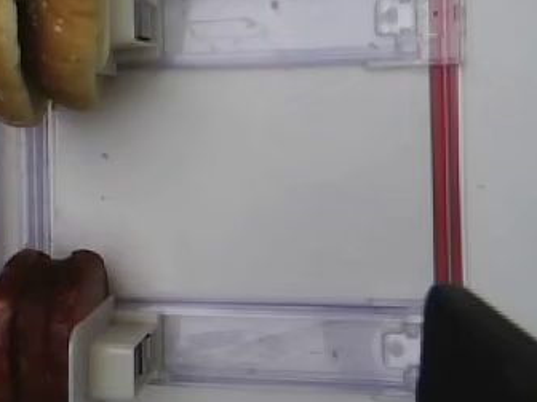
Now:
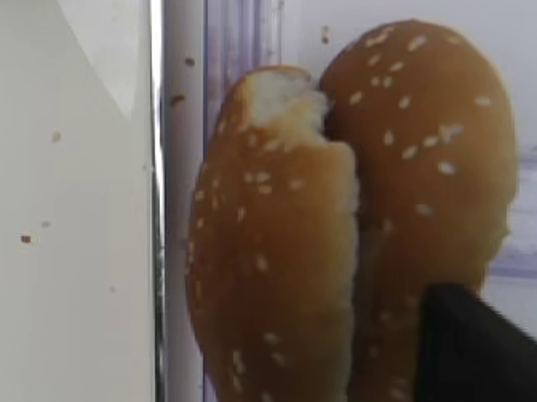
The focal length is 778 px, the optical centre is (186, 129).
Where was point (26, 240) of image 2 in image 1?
out of view
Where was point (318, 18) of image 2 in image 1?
out of view
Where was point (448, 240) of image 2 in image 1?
out of view
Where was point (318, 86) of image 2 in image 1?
out of view
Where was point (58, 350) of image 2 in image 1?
out of view
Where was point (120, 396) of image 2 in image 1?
out of view
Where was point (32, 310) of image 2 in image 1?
out of view
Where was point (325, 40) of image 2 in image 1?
out of view
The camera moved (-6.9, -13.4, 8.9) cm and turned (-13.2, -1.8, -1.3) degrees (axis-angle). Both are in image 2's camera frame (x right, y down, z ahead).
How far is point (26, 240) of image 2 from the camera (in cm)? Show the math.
Same point in image 1: out of view, so can't triangulate
Depth by eye ≈ 23.7 cm
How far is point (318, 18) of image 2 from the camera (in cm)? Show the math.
Same point in image 1: out of view, so can't triangulate
Depth by eye ≈ 20.6 cm
